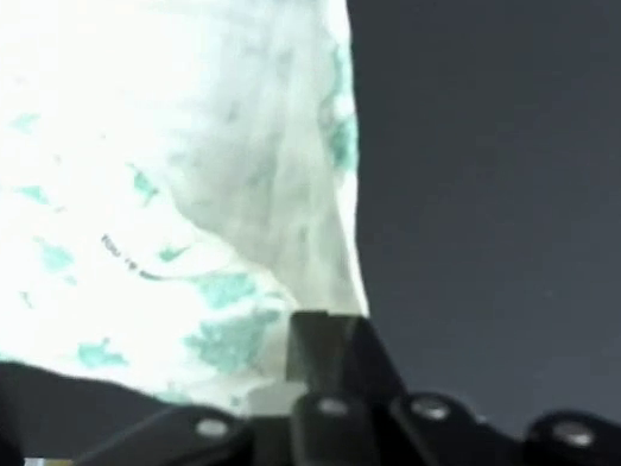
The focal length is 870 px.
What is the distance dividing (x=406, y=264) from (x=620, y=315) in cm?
10.9

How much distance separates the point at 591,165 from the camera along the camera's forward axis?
419 millimetres

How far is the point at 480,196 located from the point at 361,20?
0.331ft

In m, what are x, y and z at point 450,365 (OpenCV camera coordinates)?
(0.071, 0.069, 0.464)

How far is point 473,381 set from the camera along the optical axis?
46.9 cm

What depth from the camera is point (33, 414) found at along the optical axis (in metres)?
0.469

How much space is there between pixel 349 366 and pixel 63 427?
0.369m

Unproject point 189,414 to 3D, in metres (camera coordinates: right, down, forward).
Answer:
(-0.017, 0.025, 0.120)

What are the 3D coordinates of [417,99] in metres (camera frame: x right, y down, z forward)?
(0.045, -0.059, 0.401)

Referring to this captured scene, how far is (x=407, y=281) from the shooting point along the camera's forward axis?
1.446ft

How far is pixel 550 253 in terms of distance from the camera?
1.436 ft

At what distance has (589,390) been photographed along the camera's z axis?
1.559 feet

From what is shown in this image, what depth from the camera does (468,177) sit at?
419mm

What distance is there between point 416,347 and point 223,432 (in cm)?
34.8

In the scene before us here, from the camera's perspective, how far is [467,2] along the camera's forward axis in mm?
383

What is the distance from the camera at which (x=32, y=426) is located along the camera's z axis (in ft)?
1.551
